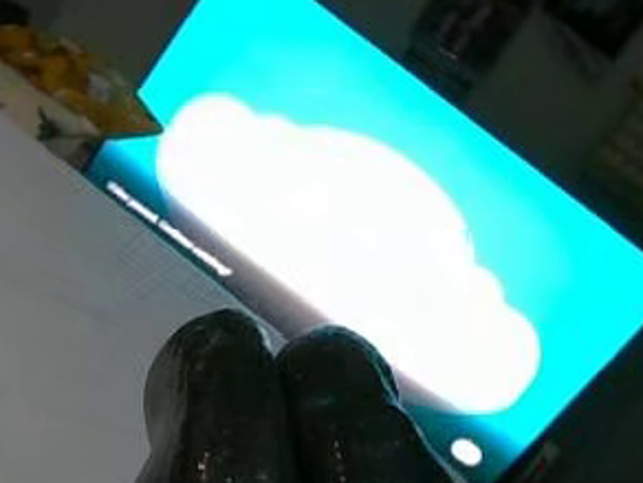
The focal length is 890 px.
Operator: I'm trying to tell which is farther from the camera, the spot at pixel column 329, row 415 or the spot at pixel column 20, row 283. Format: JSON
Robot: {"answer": "spot at pixel column 20, row 283"}
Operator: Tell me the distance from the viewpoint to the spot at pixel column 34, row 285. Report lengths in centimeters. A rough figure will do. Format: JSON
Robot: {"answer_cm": 48}
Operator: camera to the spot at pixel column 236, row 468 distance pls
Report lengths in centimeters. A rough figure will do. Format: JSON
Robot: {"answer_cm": 7}
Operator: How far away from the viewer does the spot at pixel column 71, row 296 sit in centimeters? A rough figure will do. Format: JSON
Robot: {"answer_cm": 51}
